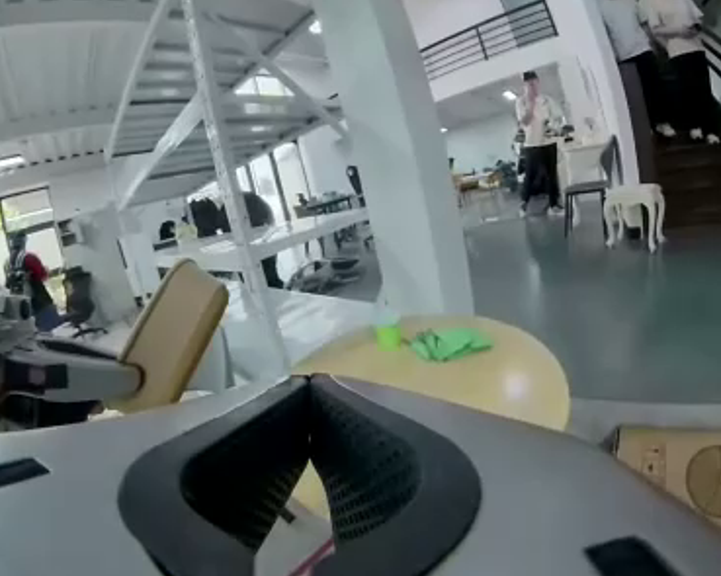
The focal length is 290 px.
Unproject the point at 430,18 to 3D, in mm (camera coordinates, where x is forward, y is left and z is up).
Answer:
(4187, -1544, 4998)

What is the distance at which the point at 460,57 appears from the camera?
4437 millimetres

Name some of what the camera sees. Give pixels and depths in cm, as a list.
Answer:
- container (167, 330): 23.1 cm
- table (501, 366): 58.8 cm

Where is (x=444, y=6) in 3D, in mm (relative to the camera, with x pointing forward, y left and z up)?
(3960, -1790, 5088)

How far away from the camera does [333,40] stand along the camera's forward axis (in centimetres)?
74.3

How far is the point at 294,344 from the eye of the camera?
1.097 meters

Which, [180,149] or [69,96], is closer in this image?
[180,149]

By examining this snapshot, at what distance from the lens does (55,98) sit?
164.6cm

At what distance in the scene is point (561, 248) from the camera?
2.197 metres

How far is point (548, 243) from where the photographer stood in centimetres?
238.6

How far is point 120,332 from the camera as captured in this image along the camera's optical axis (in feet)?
11.336

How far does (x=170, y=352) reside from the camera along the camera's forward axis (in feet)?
0.747

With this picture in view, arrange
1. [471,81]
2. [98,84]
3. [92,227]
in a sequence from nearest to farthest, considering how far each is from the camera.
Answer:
[98,84]
[92,227]
[471,81]

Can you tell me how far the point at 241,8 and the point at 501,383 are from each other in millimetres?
1354

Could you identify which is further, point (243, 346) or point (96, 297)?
point (96, 297)

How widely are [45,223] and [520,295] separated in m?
6.080

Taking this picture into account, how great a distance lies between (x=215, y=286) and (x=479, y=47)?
246.17 inches

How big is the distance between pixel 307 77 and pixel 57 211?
4.970m
